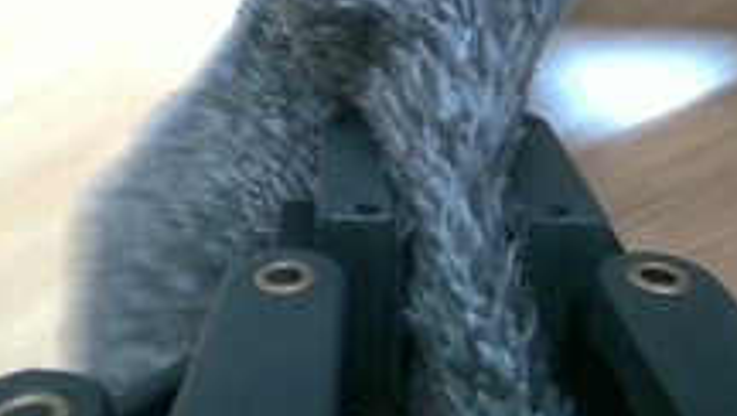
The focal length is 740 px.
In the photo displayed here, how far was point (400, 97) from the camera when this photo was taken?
93 mm

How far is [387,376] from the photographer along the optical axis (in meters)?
0.087

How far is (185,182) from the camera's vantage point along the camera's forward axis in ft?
0.407

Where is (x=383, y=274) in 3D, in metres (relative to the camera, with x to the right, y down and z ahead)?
(0.002, 0.007, 0.085)

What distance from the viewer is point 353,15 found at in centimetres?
9.6

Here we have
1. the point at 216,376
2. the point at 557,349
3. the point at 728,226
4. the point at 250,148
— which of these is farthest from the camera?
the point at 728,226

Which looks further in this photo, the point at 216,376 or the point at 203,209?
the point at 203,209

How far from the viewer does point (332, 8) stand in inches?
3.78

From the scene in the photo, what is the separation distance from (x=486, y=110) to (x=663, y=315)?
3.2 centimetres

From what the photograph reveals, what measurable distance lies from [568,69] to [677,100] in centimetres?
3.8

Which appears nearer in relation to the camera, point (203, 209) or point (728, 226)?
point (203, 209)

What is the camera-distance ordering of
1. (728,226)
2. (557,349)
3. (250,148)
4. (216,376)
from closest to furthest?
(216,376) < (557,349) < (250,148) < (728,226)

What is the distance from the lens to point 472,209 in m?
0.086

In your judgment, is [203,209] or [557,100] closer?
[203,209]

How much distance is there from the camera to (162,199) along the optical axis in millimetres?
125

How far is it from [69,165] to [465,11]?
195mm

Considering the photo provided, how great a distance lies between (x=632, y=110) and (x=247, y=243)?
0.564ft

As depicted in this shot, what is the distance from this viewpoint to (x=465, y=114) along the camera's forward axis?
89 mm

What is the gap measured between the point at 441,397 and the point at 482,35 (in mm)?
43

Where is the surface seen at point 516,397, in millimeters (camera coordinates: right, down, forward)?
(16, 20, 80)

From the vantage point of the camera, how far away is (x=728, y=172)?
0.780 ft

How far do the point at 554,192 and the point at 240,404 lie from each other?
4.7cm

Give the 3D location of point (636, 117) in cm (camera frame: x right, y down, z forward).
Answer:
(9.1, -3.1, 24.7)
